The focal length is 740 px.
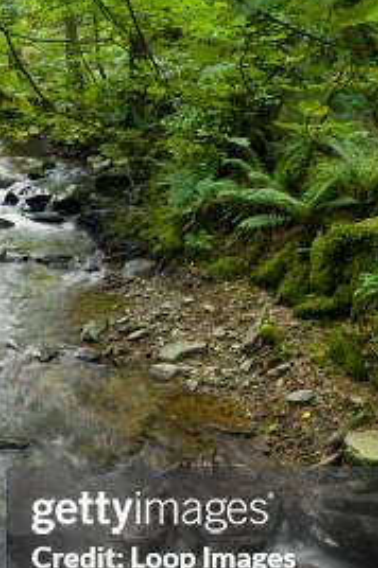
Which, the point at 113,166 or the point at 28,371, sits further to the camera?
the point at 113,166

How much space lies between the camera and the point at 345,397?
6605 millimetres

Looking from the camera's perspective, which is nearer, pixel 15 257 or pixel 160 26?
pixel 160 26

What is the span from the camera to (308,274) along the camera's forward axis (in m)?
8.28

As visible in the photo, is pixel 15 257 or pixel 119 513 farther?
pixel 15 257

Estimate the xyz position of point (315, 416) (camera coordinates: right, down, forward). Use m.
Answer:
(1.08, 1.16, 6.55)

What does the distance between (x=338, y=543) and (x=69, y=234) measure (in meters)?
7.45

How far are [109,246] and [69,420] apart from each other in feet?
14.8

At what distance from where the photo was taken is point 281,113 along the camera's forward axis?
1016 centimetres

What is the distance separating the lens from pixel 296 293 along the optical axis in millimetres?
8240

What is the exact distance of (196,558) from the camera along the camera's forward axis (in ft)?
17.8

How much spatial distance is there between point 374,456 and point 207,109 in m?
5.08

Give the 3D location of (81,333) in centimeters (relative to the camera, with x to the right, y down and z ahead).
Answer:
(-125, 59, 848)

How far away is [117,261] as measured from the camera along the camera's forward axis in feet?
34.8

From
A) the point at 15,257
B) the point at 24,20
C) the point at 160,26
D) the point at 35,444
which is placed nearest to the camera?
the point at 24,20

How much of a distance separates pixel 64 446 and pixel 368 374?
279 centimetres

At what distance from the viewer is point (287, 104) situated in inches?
355

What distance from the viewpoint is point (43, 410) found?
7.04 m

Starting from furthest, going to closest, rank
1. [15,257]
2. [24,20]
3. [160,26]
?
[15,257], [160,26], [24,20]

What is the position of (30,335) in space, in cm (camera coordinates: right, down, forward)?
(-186, 61, 849)

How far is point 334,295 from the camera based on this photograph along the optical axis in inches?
311

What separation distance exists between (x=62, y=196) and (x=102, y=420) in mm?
6816

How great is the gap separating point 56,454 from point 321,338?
9.37 ft
